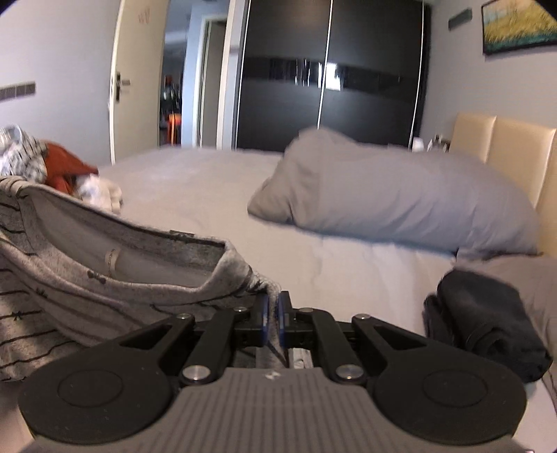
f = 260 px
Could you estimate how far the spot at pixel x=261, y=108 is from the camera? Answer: 2.321 metres
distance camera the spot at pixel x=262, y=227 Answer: 0.670 metres
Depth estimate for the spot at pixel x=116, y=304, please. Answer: 0.148 metres
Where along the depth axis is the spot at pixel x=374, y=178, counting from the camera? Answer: 0.676 metres
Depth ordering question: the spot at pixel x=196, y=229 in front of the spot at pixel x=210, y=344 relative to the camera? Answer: no
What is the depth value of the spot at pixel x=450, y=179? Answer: 0.631 metres
